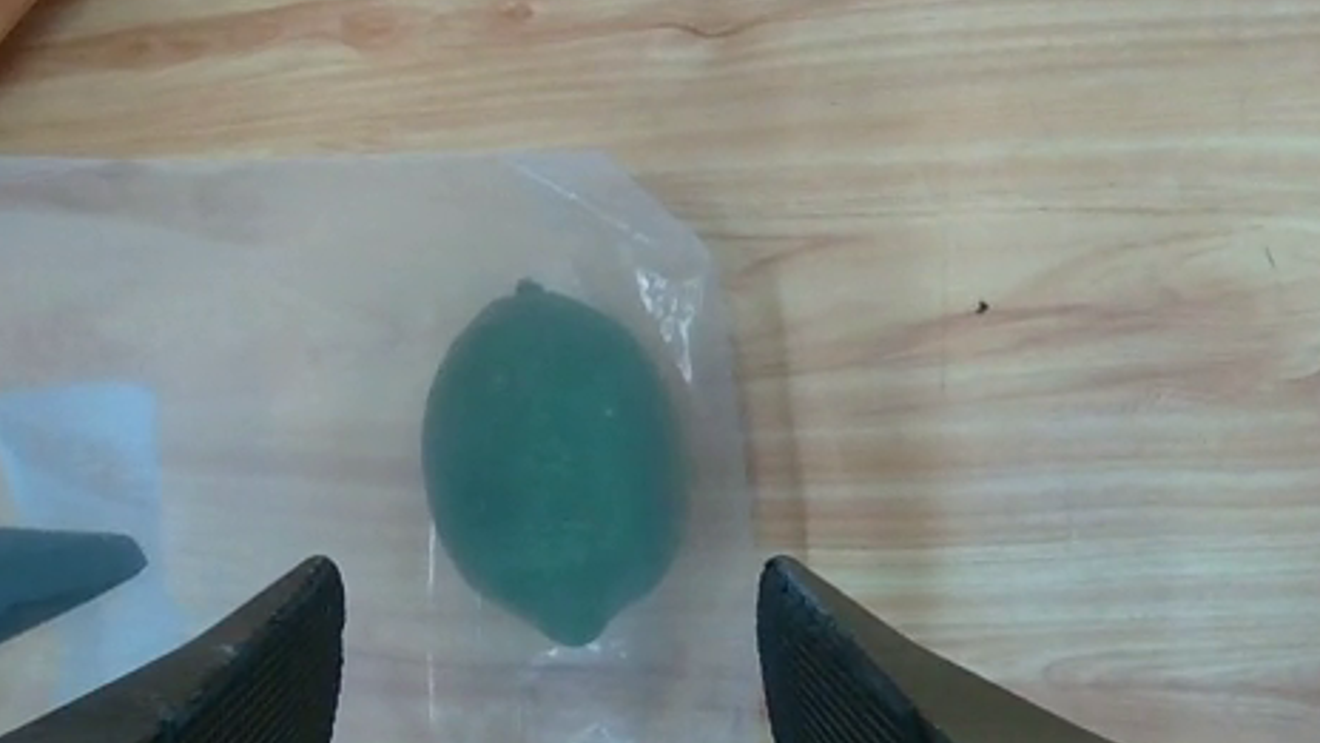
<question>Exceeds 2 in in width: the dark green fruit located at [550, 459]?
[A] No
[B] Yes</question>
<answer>[B]</answer>
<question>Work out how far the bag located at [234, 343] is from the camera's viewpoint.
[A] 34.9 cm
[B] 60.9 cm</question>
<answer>[A]</answer>
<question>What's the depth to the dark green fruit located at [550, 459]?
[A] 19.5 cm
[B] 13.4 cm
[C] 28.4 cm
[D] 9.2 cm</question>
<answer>[C]</answer>
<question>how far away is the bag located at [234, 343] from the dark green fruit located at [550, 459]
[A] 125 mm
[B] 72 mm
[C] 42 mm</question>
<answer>[A]</answer>
